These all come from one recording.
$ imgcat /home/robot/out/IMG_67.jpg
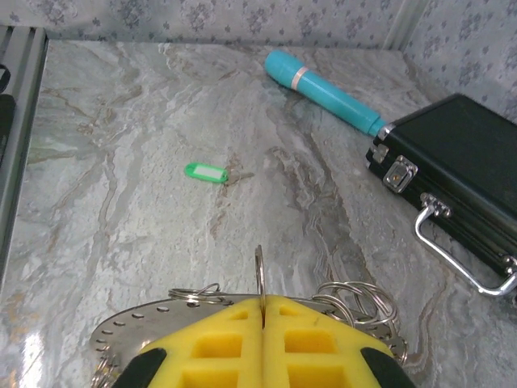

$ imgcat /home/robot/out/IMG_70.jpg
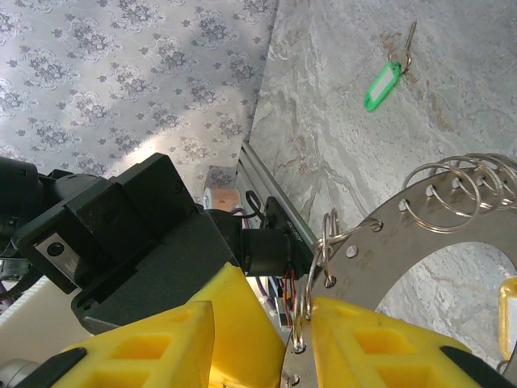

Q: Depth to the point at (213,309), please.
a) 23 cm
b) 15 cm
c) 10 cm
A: c
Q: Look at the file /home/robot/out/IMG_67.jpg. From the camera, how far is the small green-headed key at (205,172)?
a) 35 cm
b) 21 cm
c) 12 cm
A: a
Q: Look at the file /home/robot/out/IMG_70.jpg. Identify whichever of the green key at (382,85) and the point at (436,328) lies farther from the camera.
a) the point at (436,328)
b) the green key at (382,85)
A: b
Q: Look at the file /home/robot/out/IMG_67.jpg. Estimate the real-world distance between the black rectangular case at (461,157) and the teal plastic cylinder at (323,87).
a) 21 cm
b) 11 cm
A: a
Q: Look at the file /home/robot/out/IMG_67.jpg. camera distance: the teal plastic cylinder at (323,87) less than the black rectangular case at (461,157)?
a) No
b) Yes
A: a
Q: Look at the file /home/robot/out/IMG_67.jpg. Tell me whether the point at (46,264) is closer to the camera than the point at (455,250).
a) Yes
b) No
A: a
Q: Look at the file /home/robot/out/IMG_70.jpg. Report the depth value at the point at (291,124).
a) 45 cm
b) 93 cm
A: a
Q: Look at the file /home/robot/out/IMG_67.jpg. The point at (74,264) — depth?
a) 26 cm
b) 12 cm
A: a
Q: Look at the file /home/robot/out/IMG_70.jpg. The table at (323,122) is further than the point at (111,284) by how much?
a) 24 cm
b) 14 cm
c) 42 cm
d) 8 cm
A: a
